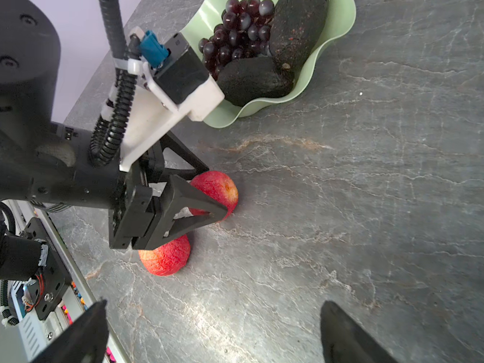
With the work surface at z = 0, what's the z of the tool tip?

I'd estimate 15.3 centimetres.

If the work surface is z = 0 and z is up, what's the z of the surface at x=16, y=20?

It's 22.6 centimetres up.

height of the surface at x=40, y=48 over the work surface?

It's 21.6 centimetres up.

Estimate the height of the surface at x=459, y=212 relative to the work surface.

Its height is 0.0 centimetres.

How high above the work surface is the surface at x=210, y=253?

It's 0.0 centimetres up.

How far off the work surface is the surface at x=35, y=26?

It's 22.0 centimetres up.

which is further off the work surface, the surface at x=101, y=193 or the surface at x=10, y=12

The surface at x=10, y=12 is higher.

